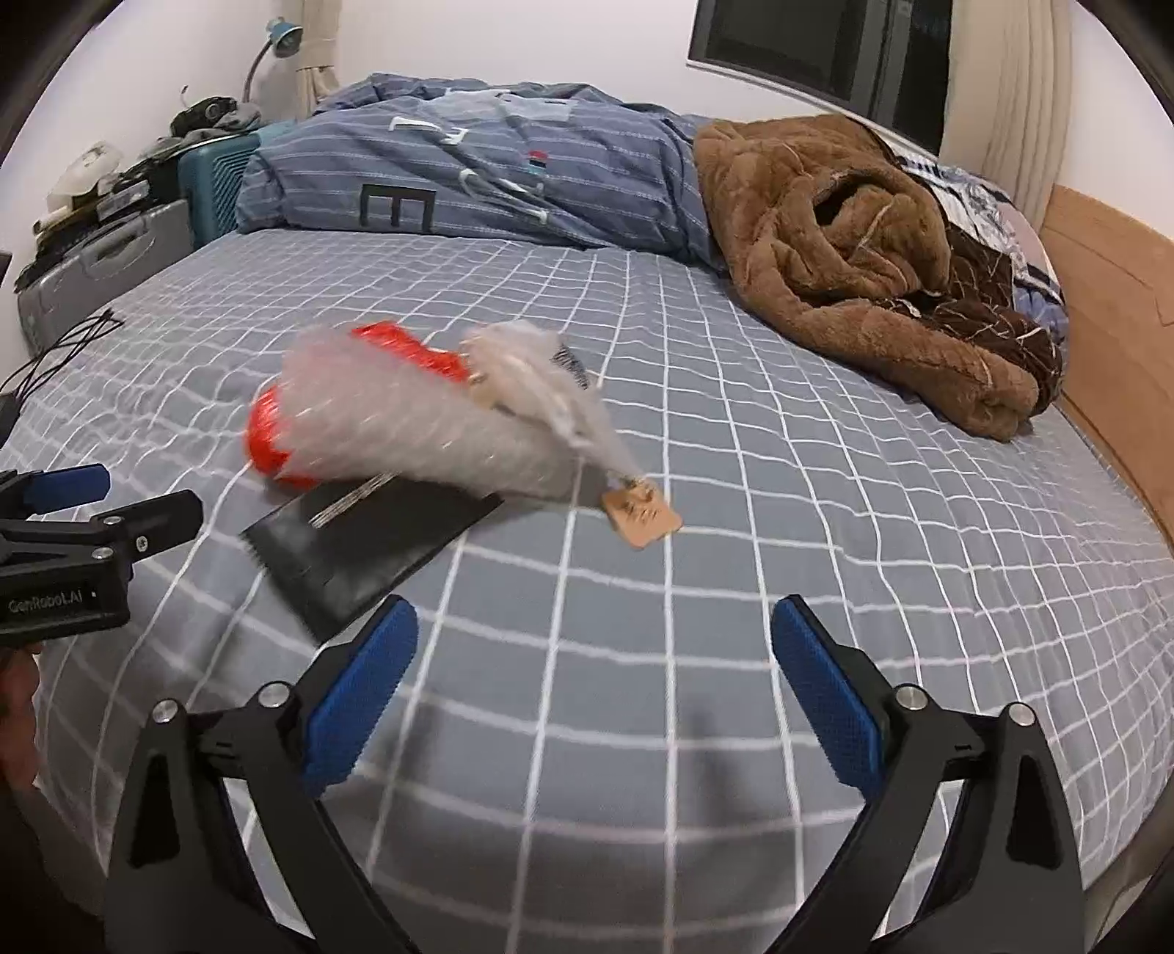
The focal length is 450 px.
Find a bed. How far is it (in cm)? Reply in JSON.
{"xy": [734, 624], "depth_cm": 19.4}
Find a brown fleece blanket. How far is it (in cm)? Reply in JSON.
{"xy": [859, 249], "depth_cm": 49.0}
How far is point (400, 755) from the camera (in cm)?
12.8
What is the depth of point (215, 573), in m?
0.162
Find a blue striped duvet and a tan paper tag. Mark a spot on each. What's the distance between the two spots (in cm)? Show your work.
Blue striped duvet: at (478, 175), depth ≈ 60.0 cm
Tan paper tag: at (643, 513), depth ≈ 23.4 cm
Gap across the image ≈ 55.8 cm
Depth gap = 60.0 − 23.4 = 36.6 cm
Total distance = √(gap across the image² + depth gap²) = √(55.8² + 36.6²) = 66.7 cm
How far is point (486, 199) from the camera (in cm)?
62.0
